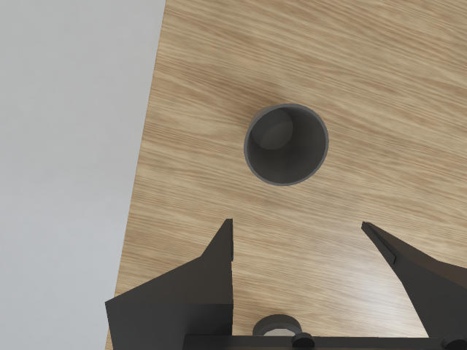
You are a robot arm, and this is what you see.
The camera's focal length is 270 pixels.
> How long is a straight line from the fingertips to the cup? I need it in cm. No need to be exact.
24
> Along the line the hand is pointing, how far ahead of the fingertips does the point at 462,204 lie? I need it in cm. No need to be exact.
24
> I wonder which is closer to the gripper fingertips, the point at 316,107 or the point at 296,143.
point at 296,143
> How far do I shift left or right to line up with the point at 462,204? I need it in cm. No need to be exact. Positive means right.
+32
